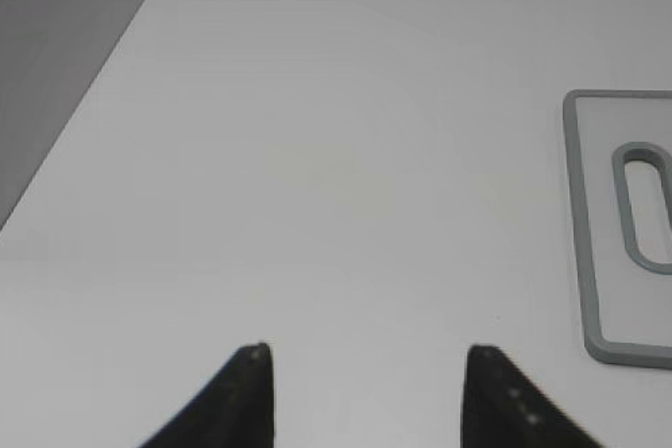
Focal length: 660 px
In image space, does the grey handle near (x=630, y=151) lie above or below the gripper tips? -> Above
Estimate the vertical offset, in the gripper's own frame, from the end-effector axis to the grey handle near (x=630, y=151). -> Down: 4.5 centimetres
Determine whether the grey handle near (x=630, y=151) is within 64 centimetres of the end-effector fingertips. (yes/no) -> Yes
